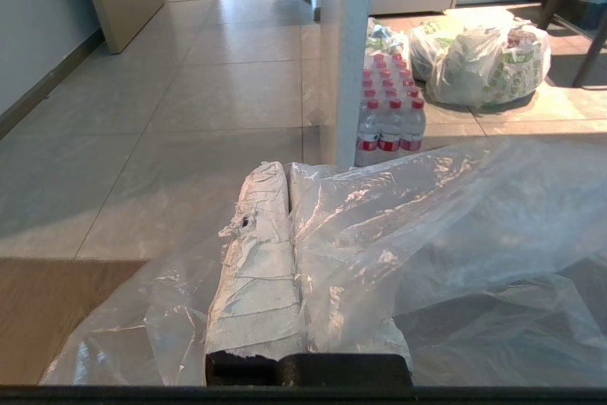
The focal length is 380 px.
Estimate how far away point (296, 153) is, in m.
1.251
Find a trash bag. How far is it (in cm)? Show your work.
Location: (492, 68)
Edge pixels: (482, 26), (493, 104)
Apparent size = √((493 − 482)² + (104 − 26)²) = 79 px
True size ≈ 27.1 cm
Depth = focal length × true size ÷ apparent size = 380 × 27.1 ÷ 79 = 130.4 cm
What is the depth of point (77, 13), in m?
2.063
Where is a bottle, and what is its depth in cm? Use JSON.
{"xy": [414, 120], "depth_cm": 105.4}
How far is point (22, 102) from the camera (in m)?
1.621
